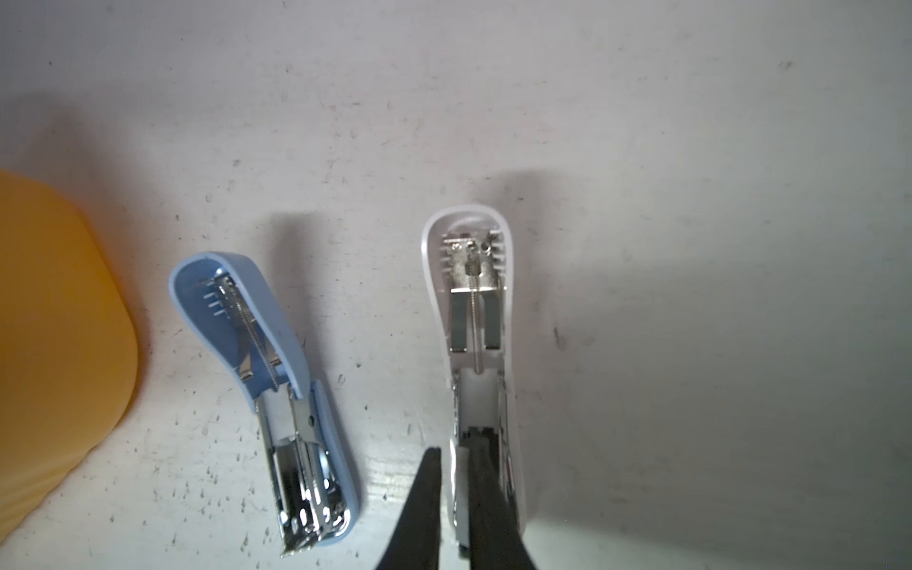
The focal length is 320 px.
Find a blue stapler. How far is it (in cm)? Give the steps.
Pixel: (223, 298)
Endpoints: (209, 252), (333, 541)
Size in the image = √((333 − 209)² + (541 − 252)²) = 314 px
True size ≈ 11.0 cm
Depth = focal length × true size / size in the image = 320 × 11.0 / 314 = 11.2 cm
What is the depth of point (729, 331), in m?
0.111
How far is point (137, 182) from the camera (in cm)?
16.8
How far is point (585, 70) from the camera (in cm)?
12.9
